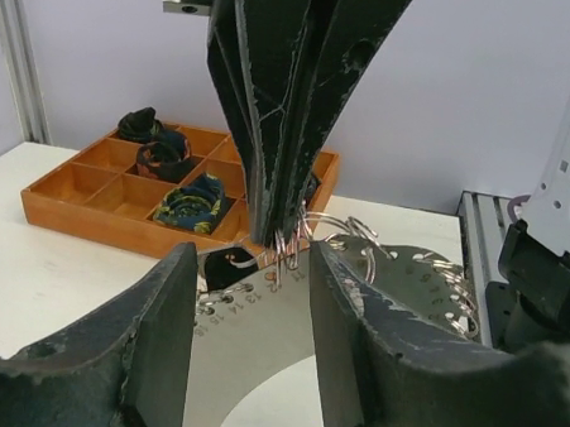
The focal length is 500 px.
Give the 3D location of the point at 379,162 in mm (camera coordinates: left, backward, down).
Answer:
(-142, -752, -78)

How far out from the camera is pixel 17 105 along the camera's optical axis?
81.4cm

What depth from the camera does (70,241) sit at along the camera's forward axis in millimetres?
592

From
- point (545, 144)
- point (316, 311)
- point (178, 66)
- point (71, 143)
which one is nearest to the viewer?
point (316, 311)

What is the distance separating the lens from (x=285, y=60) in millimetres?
134

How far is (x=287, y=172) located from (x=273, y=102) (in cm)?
2.6

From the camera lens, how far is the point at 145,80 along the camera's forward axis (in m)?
0.765

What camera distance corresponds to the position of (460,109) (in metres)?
0.684

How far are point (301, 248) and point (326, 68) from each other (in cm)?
6.6

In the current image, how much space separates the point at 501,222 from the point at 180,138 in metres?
0.452

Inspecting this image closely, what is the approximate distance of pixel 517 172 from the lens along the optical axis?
714 mm

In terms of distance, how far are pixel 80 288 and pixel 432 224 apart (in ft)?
1.477

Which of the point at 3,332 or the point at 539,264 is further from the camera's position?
the point at 3,332

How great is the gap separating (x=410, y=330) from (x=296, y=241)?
94 mm

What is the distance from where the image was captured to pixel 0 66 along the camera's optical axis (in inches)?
29.97

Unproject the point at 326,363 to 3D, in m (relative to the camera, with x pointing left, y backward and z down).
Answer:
(-0.009, -0.109, 0.032)

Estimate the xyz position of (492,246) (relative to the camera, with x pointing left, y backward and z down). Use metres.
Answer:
(-0.259, -0.632, 0.041)

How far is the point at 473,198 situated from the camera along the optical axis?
72.9 cm

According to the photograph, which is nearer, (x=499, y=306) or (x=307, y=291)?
(x=307, y=291)

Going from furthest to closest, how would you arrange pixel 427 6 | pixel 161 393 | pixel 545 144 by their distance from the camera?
pixel 545 144
pixel 427 6
pixel 161 393

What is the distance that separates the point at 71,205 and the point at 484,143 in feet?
1.825

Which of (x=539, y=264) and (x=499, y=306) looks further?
(x=499, y=306)

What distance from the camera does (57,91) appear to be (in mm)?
814
